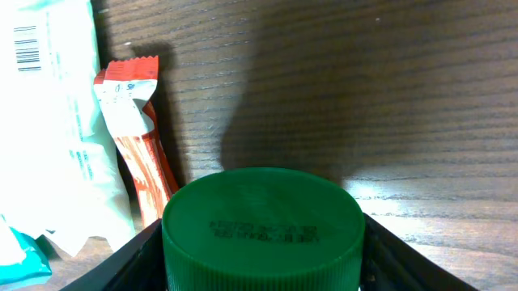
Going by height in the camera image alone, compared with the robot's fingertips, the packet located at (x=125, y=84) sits higher.
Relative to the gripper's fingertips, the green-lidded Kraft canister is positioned 0.2 centimeters right, 1.7 centimeters up and 1.1 centimeters back.
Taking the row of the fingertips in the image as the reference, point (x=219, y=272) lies below it.
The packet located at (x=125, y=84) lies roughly 8.1 centimeters from the fingertips.
